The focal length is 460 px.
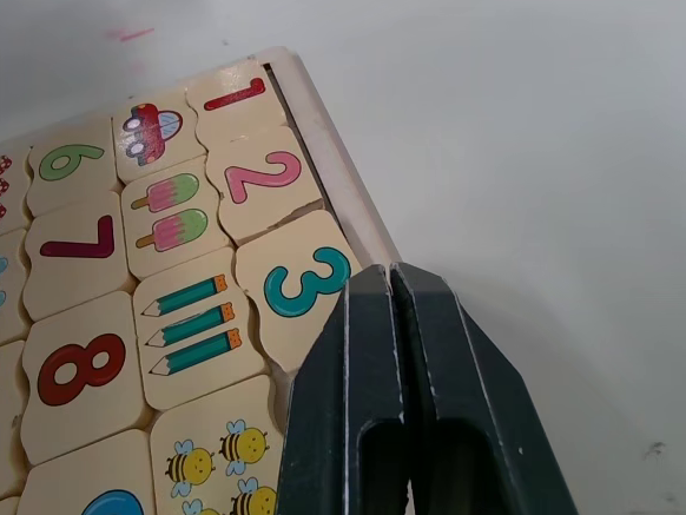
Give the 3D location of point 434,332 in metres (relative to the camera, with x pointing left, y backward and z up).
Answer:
(-0.014, -0.072, -0.012)

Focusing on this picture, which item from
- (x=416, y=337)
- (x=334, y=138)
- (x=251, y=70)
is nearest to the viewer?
(x=416, y=337)

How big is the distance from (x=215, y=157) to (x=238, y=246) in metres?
0.035

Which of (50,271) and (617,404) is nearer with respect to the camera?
(617,404)

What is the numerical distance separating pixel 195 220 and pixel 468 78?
97 mm

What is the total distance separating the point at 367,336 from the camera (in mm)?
72

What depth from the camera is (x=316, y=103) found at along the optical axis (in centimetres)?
15.1

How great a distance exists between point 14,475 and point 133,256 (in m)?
0.056

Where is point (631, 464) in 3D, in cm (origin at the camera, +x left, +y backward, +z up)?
(-5.5, -8.7, -3.9)

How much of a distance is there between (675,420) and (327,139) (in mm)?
110

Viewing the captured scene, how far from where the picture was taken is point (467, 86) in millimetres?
147

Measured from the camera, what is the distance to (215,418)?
98 mm

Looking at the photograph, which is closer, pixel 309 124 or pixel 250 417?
pixel 250 417

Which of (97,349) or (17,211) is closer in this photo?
(97,349)

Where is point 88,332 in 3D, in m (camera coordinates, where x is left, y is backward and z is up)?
(0.063, -0.114, -0.019)

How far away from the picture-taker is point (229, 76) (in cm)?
16.3

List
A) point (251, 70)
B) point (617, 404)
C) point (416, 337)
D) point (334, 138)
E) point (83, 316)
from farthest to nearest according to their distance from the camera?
point (251, 70) → point (334, 138) → point (83, 316) → point (617, 404) → point (416, 337)

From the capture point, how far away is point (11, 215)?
0.142 m

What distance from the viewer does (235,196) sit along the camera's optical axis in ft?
0.427

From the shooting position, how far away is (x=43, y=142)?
0.528 ft

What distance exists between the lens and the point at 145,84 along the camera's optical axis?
173mm

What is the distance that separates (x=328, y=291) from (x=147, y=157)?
0.079 metres

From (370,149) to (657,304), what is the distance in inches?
3.28
